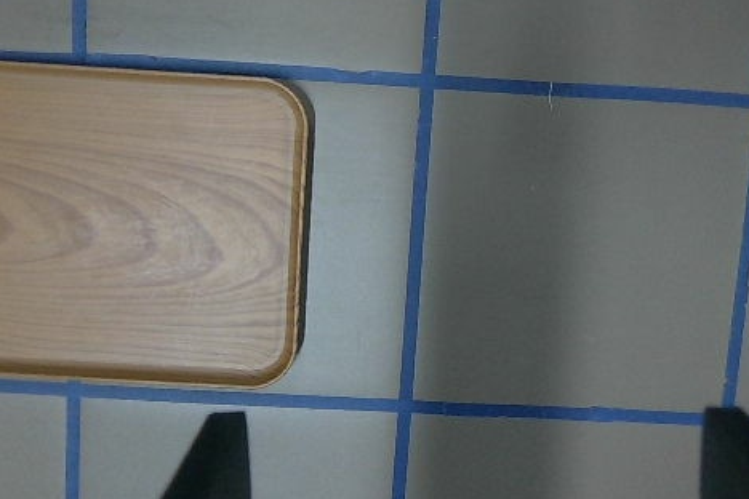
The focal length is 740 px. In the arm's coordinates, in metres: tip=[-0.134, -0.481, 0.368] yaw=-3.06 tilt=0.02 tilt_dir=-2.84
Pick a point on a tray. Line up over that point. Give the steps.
Tray: pixel (90, 224)
Spot straight below the gripper: (418, 189)
Gap right in the picture ~ -0.232 m
Gap up in the picture ~ -0.021 m
Picture right, in the arm's axes = (cos(yaw), sin(yaw)) = (cos(-3.06), sin(-3.06)) = (-0.997, -0.082)
Picture up, in the arm's axes = (-sin(yaw), cos(yaw)) = (0.082, -0.997)
Move = gap right * picture right + gap up * picture up = -0.232 * (-0.997, -0.082) + (-0.021) * (0.082, -0.997) = (0.230, 0.040) m
New position = tip + move = (-0.134, -0.481) + (0.230, 0.040) = (0.096, -0.441) m
Distance to move = sqrt(0.230**2 + 0.040**2) = 0.233 m
Lined up before the move (within 0.02 m)? 0.233 >= 0.02, so no
